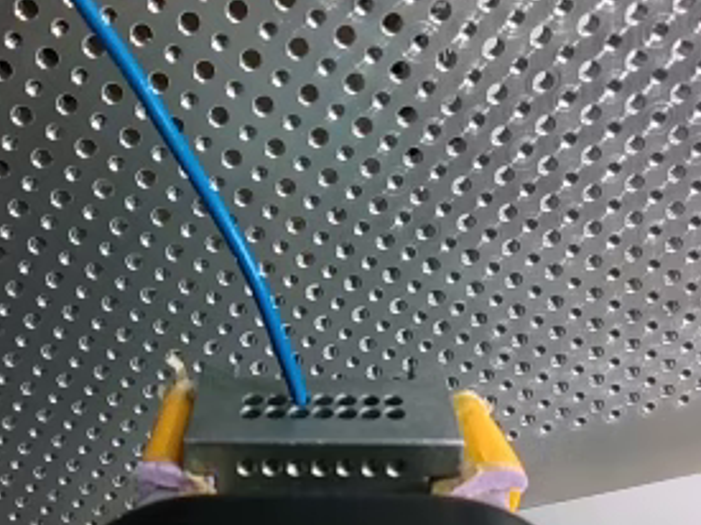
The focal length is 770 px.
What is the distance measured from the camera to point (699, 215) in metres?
0.387

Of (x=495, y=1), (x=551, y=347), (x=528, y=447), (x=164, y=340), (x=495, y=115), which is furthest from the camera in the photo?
(x=528, y=447)

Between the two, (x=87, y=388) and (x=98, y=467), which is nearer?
(x=87, y=388)

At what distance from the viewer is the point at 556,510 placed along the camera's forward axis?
0.497m

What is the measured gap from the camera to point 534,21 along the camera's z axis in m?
0.328

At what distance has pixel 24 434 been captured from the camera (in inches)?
16.34

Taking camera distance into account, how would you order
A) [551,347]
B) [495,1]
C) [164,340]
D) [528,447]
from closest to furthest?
1. [495,1]
2. [164,340]
3. [551,347]
4. [528,447]

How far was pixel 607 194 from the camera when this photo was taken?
37.6cm

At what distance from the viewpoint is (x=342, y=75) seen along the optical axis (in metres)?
0.330

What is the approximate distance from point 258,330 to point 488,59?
172mm

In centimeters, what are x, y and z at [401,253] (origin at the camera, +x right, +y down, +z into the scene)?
(2.5, -0.4, 38.1)

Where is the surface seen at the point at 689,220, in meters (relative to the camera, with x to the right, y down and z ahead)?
(0.166, -0.020, 0.388)

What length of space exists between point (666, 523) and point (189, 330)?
1.142 ft

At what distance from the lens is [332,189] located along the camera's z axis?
0.358m

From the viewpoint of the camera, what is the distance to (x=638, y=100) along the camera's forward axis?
0.356 metres

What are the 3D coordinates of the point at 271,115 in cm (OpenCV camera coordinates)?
(-3.5, -6.4, 33.6)

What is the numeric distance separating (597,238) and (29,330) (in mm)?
288

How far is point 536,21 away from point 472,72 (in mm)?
32

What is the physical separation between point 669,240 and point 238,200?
0.216 m

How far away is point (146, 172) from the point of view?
34.8cm

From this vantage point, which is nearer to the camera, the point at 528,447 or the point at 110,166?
the point at 110,166

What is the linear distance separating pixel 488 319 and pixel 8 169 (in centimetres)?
24.5

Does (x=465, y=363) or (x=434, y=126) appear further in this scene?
(x=465, y=363)
